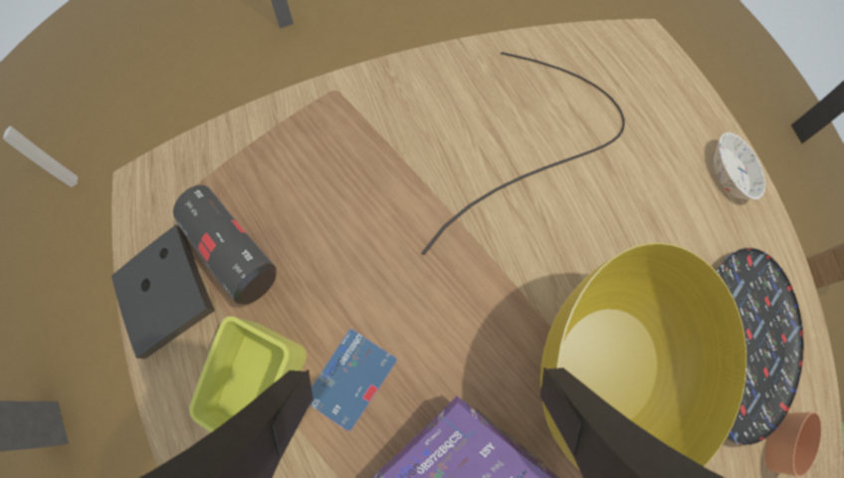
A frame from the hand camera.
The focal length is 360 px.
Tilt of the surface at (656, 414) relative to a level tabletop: 49°
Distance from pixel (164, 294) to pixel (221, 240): 0.107 m
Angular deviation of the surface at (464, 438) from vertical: 82°
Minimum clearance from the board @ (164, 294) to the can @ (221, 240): 0.008 m
